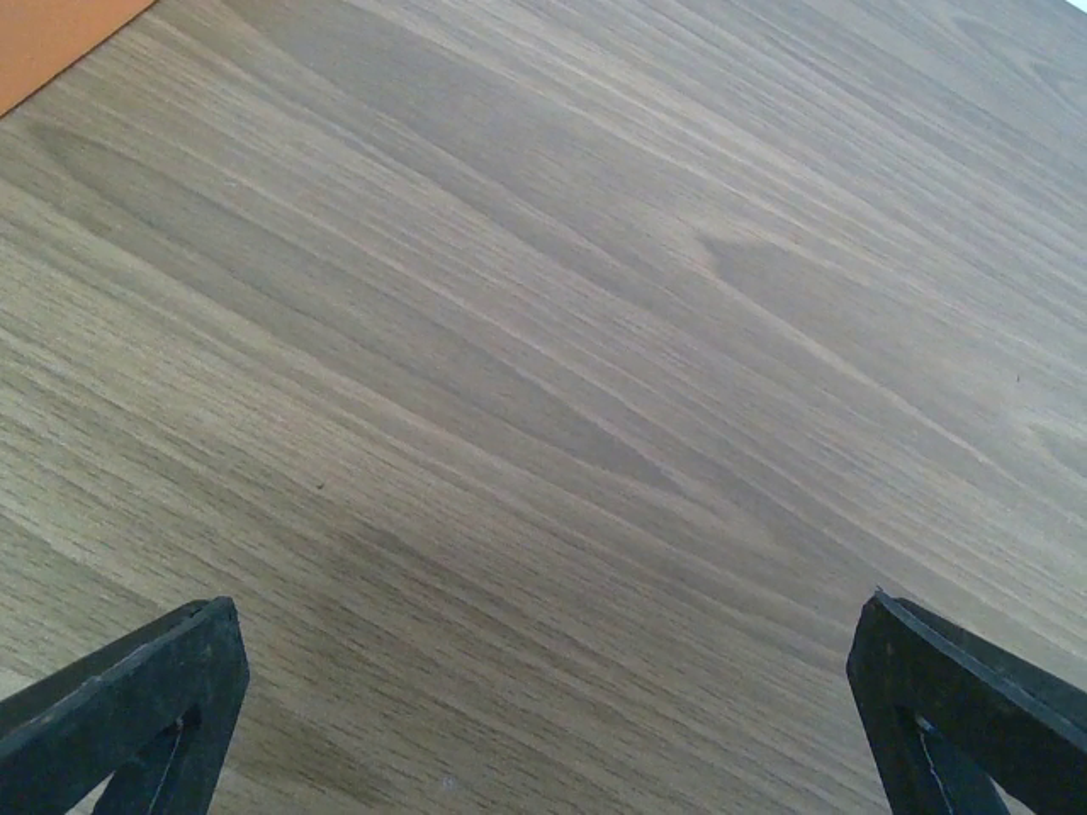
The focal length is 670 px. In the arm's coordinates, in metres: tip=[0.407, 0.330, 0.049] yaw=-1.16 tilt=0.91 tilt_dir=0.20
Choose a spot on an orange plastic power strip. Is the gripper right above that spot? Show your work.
Orange plastic power strip: pixel (46, 34)
Going straight down, the gripper lands at: (503, 655)
Error right in the image ~ -0.109 m
Error up in the image ~ 0.129 m
Image right, in the arm's axes = (cos(yaw), sin(yaw)) = (cos(-1.16), sin(-1.16)) = (0.399, -0.917)
Image up, in the arm's axes = (-sin(yaw), cos(yaw)) = (0.917, 0.399)
Move = error right * image right + error up * image up = -0.109 * (0.399, -0.917) + 0.129 * (0.917, 0.399) = (0.075, 0.151) m
Target = tip + move = (0.407, 0.330) + (0.075, 0.151) = (0.482, 0.481) m
Length of the move = sqrt(0.075**2 + 0.151**2) = 0.169 m
Lined up (within 0.02 m)? 0.169 >= 0.02, so no
